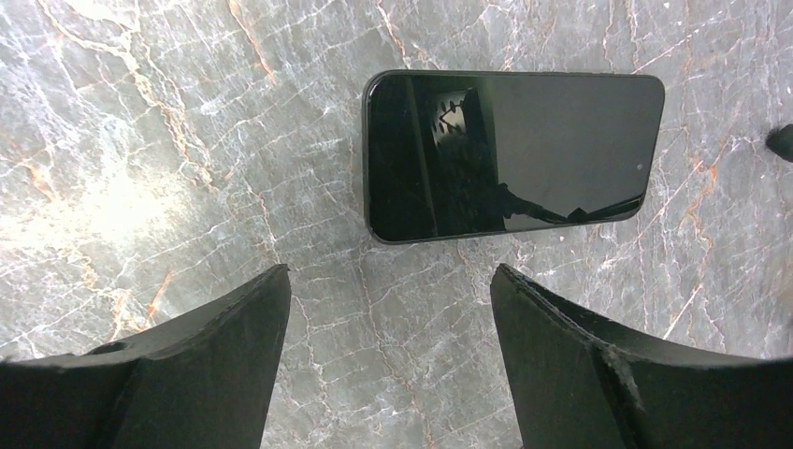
[request] 1 in: is the phone at 513,153 wider than that? Yes or no?
[reply] yes
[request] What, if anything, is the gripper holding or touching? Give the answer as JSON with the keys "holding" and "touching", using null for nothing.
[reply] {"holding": null, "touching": null}
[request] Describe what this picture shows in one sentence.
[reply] A black smartphone lies screen-up on a grey marbled surface with light veins, with two dark gripper fingers reaching in from the bottom of the view.
[request] How far from the camera would you say the phone at 513,153 is? Answer in inches.
[reply] ~7.2 in
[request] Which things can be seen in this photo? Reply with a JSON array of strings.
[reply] ["black smartphone", "grey marbled surface", "two dark gripper fingers", "small dark object at the right edge"]
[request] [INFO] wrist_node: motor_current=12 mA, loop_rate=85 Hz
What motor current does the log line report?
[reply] The log line reports a motor current of 12 mA.
